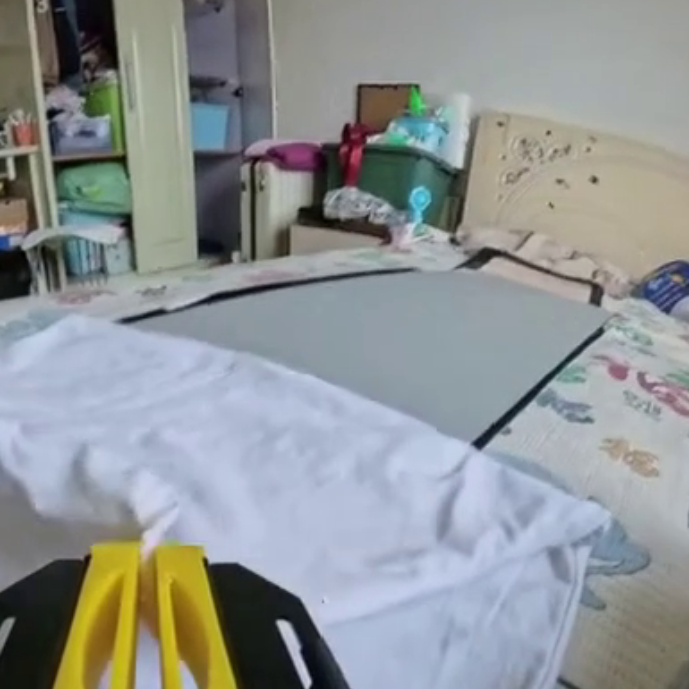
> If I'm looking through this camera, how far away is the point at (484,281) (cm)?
The point at (484,281) sits about 185.5 centimeters away.
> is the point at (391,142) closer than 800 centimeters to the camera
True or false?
true
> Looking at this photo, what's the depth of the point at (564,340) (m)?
It's 1.223 meters away.
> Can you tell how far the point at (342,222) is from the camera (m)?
The depth is 3.066 meters.
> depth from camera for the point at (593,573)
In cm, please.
I'd say 43.7 centimeters.
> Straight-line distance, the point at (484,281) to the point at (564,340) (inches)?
About 26.0 inches, straight-line.
